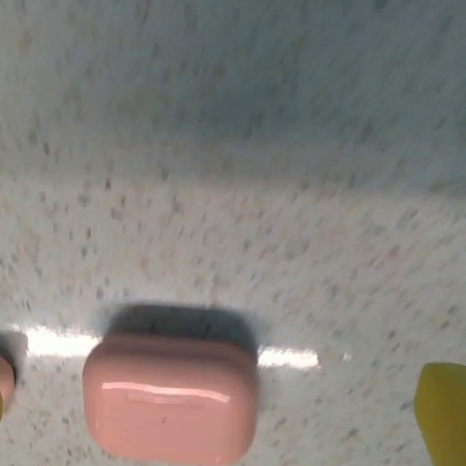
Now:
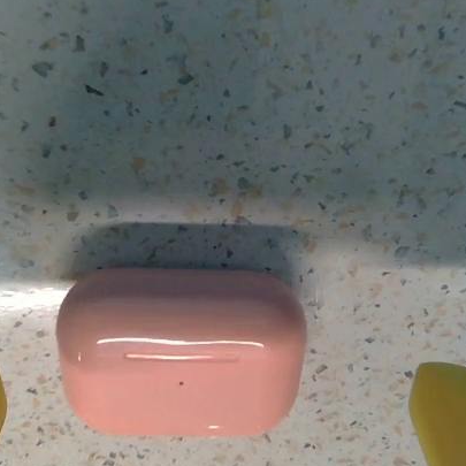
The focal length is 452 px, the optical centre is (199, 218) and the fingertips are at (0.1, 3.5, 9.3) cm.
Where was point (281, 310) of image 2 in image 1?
[237, 371]
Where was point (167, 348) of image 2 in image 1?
[155, 393]
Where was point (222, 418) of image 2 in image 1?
[195, 450]
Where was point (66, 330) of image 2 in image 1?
[88, 376]
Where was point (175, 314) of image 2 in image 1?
[161, 370]
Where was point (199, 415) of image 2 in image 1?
[178, 446]
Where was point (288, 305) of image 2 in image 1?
[243, 368]
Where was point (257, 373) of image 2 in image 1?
[219, 417]
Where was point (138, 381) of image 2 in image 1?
[135, 417]
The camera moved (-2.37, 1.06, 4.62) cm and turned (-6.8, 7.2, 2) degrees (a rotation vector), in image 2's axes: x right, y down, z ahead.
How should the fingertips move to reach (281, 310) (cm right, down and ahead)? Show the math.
Match in image 1: (237, 371)
Lens distortion: small
Without the rotation = (237, 371) rotated by (6.8, -7.2, -2) degrees = (184, 312)
Disparity in x = 184 - 281 = -97 px
Pixels from centre = 184 - 199 = -15 px
Depth = (focal length · move right - pixels from centre · move ahead) / disparity = (452 · (-2.37) - (-15) · 4.62) / (-97) = (-1071.24 - (-69.3)) / (-97) = -1001.94 / (-97) = 10.3 cm
Right of the camera = (x - centre x) · depth / focal length = (281 - 199) · 10.3 / 452 = 1.9 cm
Down from the camera = (y - centre y) · depth / focal length = (310 - 218) · 10.3 / 452 = 2.1 cm
Offset = (right, down, depth) - fingertips = (1.9, 2.1, 10.3) - (0.1, 3.5, 9.3) = (1.8, -1.4, 1.0) cm
Between the fingers? no
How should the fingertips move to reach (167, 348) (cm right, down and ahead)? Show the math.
Match in image 1: (155, 393)
Lens distortion: small
Without the rotation = (155, 393) rotated by (6.8, -7.2, -2) degrees = (105, 339)
Disparity in x = 105 - 167 = -62 px
Pixels from centre = 105 - 199 = -94 px
Depth = (focal length · move right - pixels from centre · move ahead) / disparity = (452 · (-2.37) - (-94) · 4.62) / (-62) = (-1071.24 - (-434.28)) / (-62) = -636.96 / (-62) = 10.3 cm
Right of the camera = (x - centre x) · depth / focal length = (167 - 199) · 10.3 / 452 = -0.7 cm
Down from the camera = (y - centre y) · depth / focal length = (348 - 218) · 10.3 / 452 = 3.0 cm
Offset = (right, down, depth) - fingertips = (-0.7, 3.0, 10.3) - (0.1, 3.5, 9.3) = (-0.8, -0.5, 1.0) cm
Between the fingers? maybe
